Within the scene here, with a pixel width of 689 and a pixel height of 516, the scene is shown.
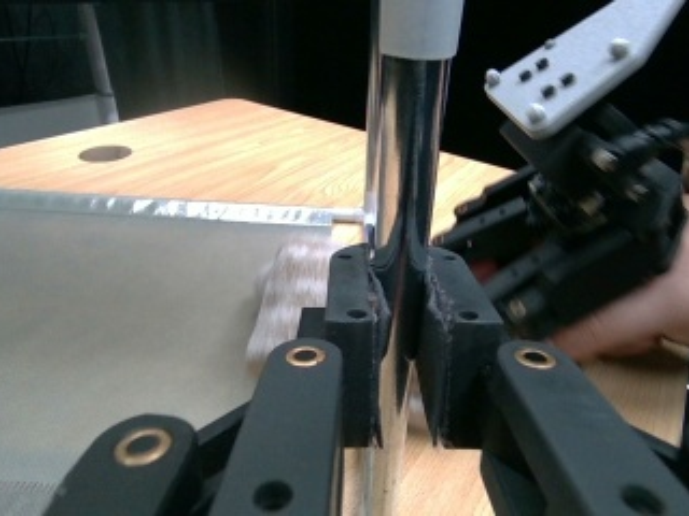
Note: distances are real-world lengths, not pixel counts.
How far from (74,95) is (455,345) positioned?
6.348ft

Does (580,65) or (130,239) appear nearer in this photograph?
(580,65)

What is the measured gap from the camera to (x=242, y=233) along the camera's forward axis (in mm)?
350

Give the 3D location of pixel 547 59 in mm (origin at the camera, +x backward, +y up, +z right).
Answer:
(-178, 76, 78)

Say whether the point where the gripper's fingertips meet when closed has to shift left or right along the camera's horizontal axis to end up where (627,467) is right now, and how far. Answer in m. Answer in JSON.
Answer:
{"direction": "right", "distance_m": 0.021}

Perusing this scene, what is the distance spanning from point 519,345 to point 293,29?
1496mm

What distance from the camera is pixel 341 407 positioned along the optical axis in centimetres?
6.4

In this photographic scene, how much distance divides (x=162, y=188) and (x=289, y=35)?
115.4 cm

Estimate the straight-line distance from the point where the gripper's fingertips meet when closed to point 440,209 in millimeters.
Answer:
305

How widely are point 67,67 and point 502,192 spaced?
181.7 cm

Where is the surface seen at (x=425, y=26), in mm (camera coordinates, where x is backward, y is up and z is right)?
(-72, 36, 13)

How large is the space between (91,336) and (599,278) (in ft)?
0.812

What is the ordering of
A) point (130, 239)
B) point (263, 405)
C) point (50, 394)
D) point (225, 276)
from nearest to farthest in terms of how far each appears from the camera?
1. point (263, 405)
2. point (50, 394)
3. point (225, 276)
4. point (130, 239)

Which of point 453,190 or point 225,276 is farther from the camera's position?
point 453,190

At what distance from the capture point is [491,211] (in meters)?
0.232

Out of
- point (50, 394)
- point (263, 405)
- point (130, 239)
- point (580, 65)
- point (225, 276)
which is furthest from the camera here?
point (130, 239)

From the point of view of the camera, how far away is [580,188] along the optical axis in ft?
0.584

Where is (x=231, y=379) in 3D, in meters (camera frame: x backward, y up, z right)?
(-0.229, -0.060, -0.056)

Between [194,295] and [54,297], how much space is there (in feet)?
0.268

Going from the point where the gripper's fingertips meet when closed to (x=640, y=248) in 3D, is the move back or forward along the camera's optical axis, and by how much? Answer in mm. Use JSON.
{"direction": "forward", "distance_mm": 62}

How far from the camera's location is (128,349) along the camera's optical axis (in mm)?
244

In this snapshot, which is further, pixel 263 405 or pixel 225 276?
pixel 225 276

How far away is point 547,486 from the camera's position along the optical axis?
0.055 metres

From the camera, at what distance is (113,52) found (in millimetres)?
1627

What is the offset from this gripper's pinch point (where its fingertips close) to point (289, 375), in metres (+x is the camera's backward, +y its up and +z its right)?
(0.043, -0.015, -0.019)

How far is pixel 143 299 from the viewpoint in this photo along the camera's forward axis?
27.9cm

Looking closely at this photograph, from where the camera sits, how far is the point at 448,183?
45.5 cm
